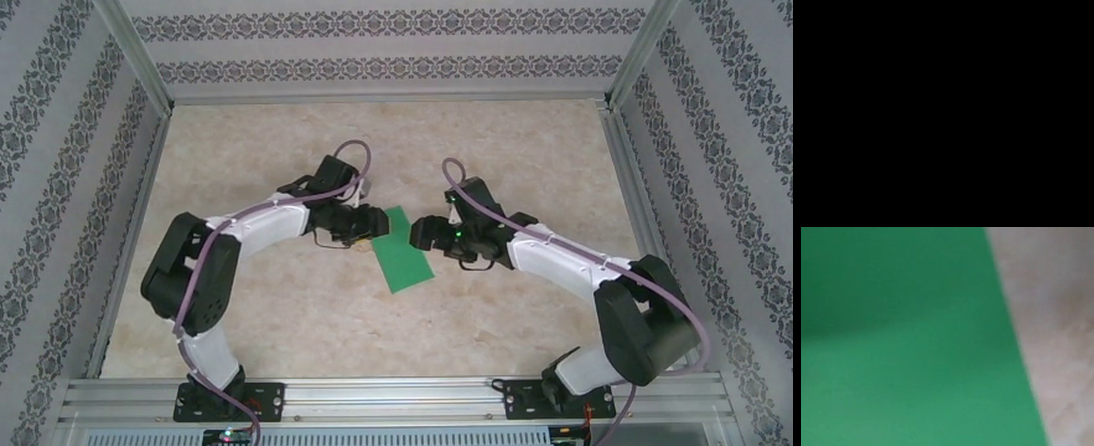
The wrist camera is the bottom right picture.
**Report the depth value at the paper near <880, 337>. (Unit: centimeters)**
14 cm

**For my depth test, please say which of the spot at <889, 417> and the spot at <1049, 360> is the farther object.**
the spot at <1049, 360>

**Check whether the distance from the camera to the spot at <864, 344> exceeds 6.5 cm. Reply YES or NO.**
YES

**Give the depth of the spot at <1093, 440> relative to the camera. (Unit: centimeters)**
24 cm

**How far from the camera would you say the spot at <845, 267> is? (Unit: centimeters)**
13 cm

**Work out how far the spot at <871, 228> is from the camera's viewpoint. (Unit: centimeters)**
13 cm

